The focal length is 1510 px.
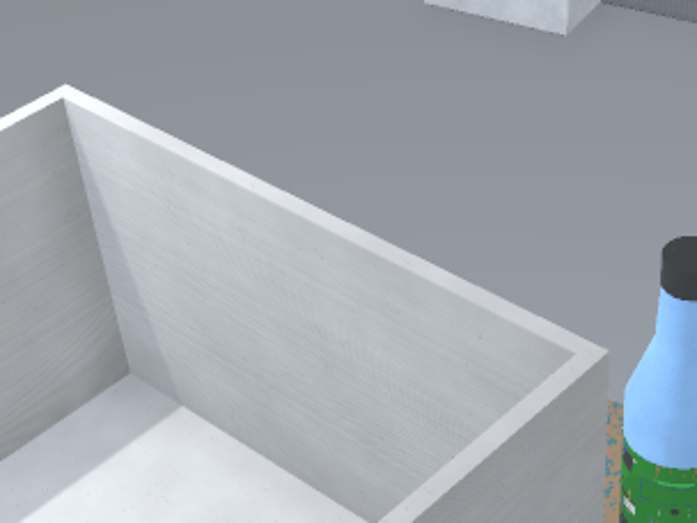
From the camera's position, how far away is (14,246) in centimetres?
92.8

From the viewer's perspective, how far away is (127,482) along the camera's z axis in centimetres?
95.8

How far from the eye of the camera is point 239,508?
0.931 m

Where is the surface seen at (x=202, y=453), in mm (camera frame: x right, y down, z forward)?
(-94, 123, 973)

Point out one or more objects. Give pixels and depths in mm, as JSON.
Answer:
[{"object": "bottle", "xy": [679, 441], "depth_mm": 758}]

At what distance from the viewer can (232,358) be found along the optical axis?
92.8 centimetres

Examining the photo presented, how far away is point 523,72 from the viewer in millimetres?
2836

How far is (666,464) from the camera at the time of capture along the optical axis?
2.528ft

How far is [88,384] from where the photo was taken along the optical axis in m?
1.017

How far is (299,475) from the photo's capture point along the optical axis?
94.4cm
